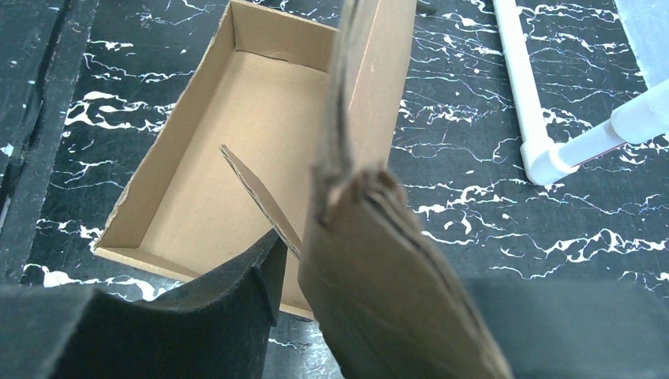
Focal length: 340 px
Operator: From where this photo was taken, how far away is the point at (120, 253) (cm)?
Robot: ~24.5 cm
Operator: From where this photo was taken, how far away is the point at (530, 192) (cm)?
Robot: ~37.9 cm
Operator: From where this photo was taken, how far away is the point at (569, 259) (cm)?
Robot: ~35.8 cm
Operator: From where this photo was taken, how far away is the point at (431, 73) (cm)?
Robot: ~41.4 cm
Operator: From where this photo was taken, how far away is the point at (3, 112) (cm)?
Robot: ~32.1 cm
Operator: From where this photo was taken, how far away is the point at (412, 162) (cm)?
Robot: ~36.8 cm
